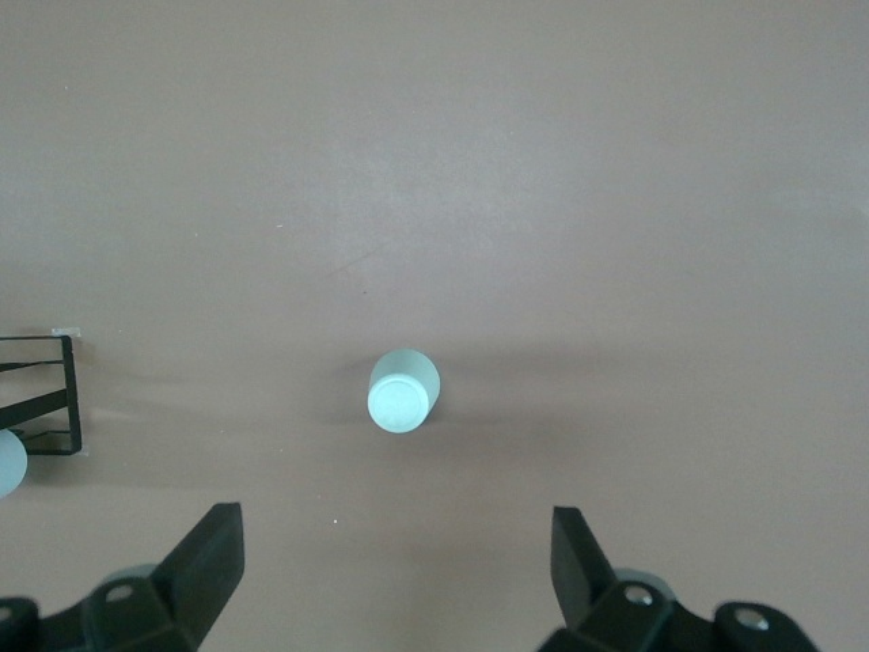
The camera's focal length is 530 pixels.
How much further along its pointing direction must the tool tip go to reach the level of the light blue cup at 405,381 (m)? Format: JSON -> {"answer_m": 0.311}
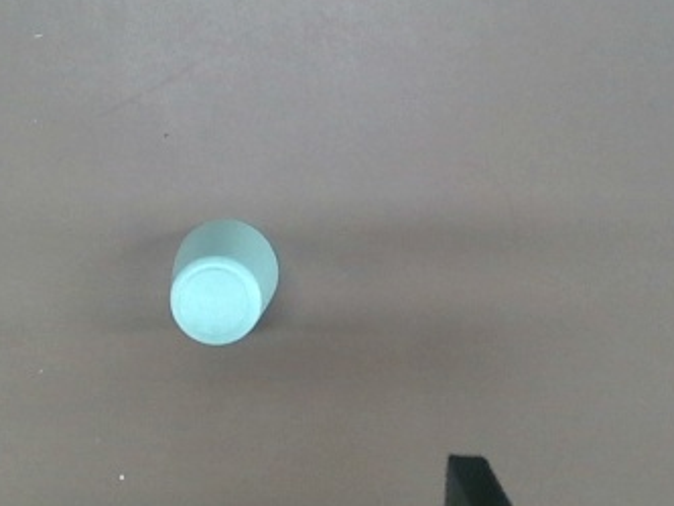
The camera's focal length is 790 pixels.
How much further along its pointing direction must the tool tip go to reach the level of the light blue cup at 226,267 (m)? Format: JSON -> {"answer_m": 0.311}
